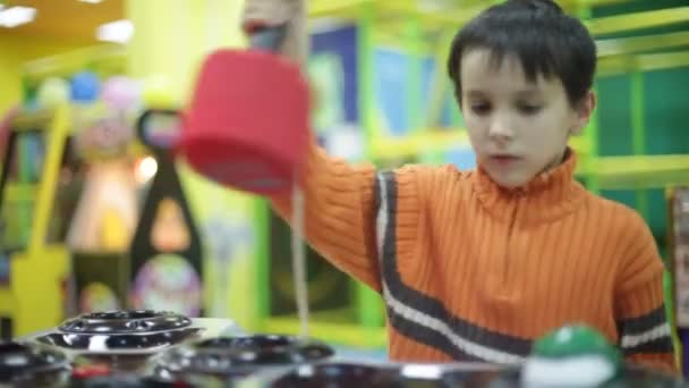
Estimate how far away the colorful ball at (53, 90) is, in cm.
316.0
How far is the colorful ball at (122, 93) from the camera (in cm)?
283.4
